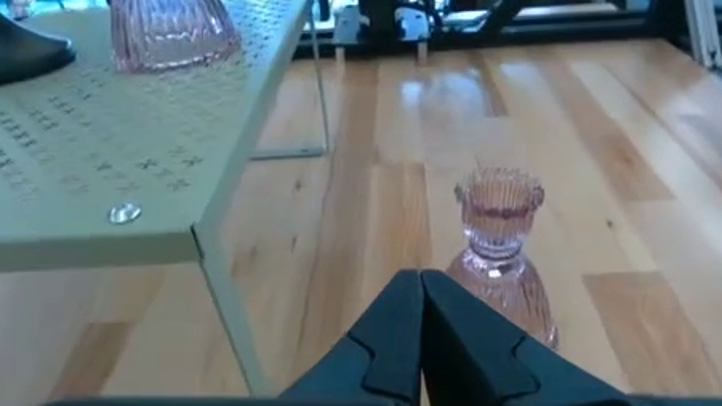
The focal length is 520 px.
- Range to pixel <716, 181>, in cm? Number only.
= 39.7
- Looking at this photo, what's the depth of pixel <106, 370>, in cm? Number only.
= 29.6
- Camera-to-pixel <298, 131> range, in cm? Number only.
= 53.9
